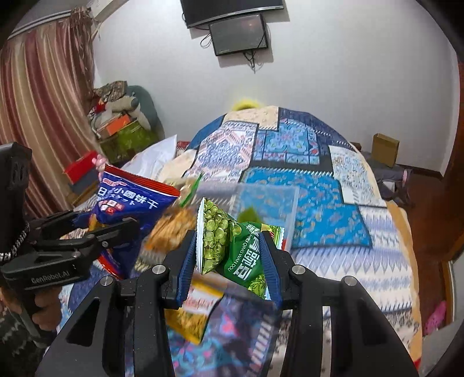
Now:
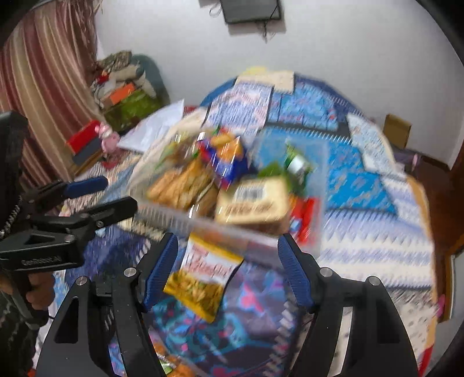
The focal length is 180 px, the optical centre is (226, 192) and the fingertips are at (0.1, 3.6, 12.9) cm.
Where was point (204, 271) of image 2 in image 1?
[190, 304]
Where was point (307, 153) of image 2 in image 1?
[282, 197]
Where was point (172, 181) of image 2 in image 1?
[162, 226]
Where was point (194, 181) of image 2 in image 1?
[180, 228]
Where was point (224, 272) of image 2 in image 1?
[207, 305]
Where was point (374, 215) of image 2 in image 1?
[347, 249]
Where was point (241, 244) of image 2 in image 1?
[221, 282]
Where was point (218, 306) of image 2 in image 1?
[203, 331]
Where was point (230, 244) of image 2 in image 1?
[212, 282]
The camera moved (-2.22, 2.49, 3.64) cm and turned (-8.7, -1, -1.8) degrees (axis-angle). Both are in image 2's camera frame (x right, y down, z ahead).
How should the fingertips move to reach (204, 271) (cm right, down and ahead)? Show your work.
Match in image 1: (190, 304)
Lens distortion: too large to triangulate
Depth by eye ≈ 17.5 cm
Right of the camera ≈ -2.3 cm
Down from the camera ≈ 8.3 cm
From the fingertips = (right, down, depth) − fingertips = (-2.3, 8.3, 17.5) − (0.1, 3.6, 12.9) = (-2.4, 4.7, 4.6) cm
Is that point where the fingertips would close? no
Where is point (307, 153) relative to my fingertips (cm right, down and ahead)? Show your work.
Match in image 1: (282, 197)
Lens distortion: too large to triangulate
Depth by eye ≈ 21.8 cm
Right of the camera ≈ 10.8 cm
Down from the camera ≈ -5.2 cm
From the fingertips = (right, down, depth) − fingertips = (10.8, -5.2, 21.8) − (0.1, 3.6, 12.9) = (10.7, -8.8, 8.9) cm
Is that point where the fingertips would close? no
